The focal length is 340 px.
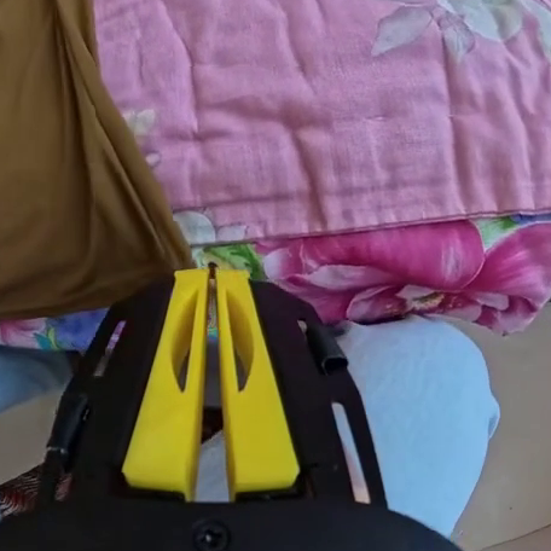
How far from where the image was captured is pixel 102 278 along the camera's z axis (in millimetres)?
223

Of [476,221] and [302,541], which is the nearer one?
[302,541]

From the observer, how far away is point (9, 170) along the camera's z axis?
203 mm

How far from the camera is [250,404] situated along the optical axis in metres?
0.072

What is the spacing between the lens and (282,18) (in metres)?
0.188

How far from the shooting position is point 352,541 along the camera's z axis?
0.148ft

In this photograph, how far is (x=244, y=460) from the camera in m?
0.061

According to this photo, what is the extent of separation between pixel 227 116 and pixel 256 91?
0.077 feet

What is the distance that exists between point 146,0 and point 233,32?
91 mm

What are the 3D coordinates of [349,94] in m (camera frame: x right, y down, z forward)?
(0.046, -0.104, 0.180)

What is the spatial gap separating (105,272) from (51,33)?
0.227 metres

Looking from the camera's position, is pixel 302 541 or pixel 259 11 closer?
pixel 302 541

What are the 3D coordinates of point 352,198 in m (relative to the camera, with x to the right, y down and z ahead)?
(0.045, -0.043, 0.190)

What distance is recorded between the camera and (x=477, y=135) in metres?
0.179

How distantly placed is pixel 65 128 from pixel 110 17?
0.107 metres

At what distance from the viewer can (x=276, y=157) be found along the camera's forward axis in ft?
0.624

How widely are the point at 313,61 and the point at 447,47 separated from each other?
9.0cm

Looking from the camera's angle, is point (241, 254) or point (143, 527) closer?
point (143, 527)

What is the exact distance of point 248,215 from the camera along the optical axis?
202mm

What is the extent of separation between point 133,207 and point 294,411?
174 millimetres

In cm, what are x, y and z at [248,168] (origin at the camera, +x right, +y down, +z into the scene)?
(-1.5, -6.3, 19.2)
